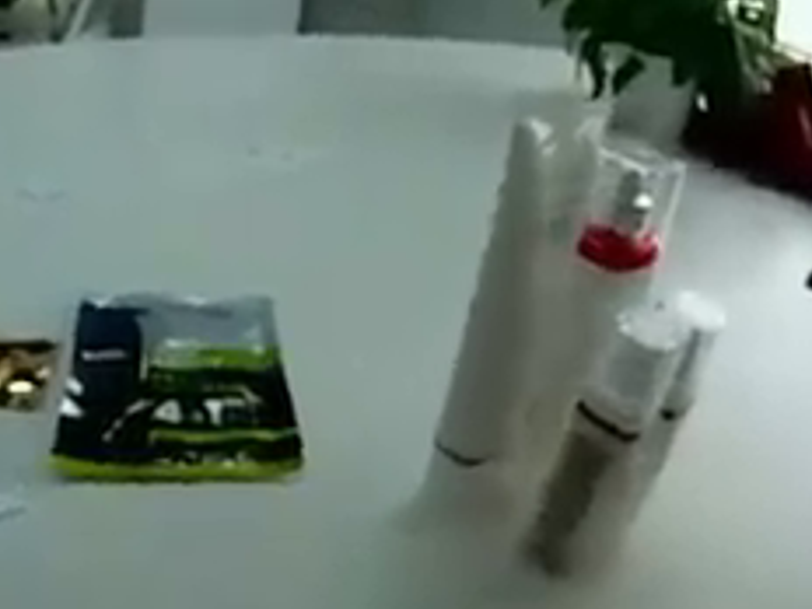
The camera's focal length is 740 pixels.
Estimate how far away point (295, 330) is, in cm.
44.2
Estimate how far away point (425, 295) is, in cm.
49.9
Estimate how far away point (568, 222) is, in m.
0.27
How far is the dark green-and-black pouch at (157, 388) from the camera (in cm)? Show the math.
Actual size ≈ 11.9 cm
Edges: (61, 388), (288, 388)
Size in pixels = 288 − 61 = 227 px
Depth = focal length × actual size ÷ size in pixels = 740 × 11.9 ÷ 227 = 38.8 cm
